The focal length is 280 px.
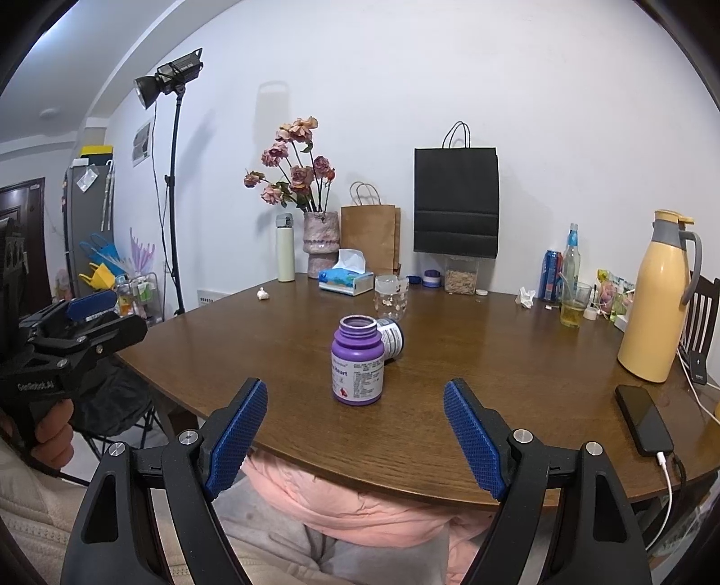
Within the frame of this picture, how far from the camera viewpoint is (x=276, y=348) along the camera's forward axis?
459 millimetres

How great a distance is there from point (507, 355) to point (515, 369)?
4.9 cm

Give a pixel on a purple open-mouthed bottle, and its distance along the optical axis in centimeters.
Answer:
(358, 366), 29.9 centimeters

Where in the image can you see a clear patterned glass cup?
[390, 297]

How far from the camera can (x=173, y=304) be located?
1587 millimetres

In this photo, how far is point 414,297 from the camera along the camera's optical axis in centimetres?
76.0

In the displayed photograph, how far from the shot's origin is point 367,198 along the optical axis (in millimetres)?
927

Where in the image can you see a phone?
[644,419]

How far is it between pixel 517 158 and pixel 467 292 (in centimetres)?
48.4

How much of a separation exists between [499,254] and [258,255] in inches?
39.07

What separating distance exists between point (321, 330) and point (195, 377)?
259mm

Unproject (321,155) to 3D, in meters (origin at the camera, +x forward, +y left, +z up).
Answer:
(0.942, 0.133, 0.574)

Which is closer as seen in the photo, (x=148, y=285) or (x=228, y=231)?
(x=228, y=231)

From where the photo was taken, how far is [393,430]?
27.7 centimetres

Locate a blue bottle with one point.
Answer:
(390,343)

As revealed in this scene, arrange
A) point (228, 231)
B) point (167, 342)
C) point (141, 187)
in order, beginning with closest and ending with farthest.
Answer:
point (167, 342) → point (228, 231) → point (141, 187)

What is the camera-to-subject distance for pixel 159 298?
1.65m

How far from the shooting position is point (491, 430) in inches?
3.01

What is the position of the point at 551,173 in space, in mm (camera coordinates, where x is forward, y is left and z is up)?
(653, -630, 424)

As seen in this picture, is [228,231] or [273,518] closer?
[273,518]

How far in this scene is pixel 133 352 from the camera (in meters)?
0.41
